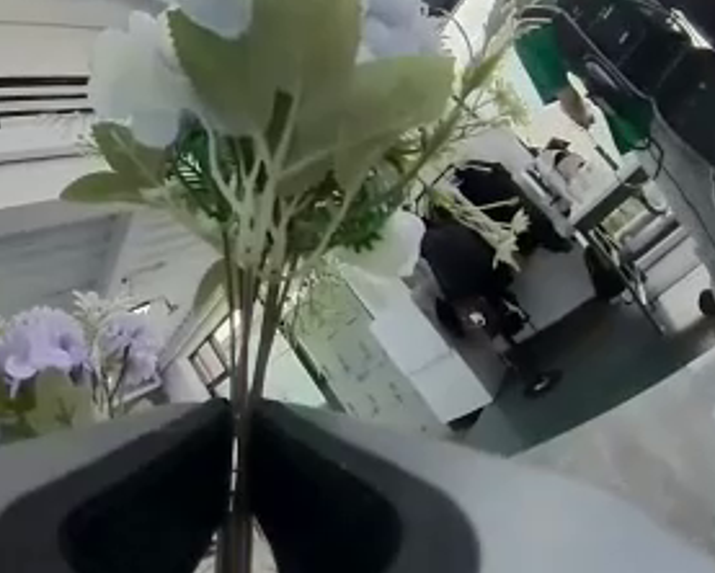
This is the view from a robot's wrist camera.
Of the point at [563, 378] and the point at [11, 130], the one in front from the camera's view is the point at [11, 130].
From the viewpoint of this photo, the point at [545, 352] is 294 cm away.
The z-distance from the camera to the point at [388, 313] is 322 cm.
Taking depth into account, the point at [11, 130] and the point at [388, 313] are 290 cm apart.
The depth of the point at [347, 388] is 382 cm.
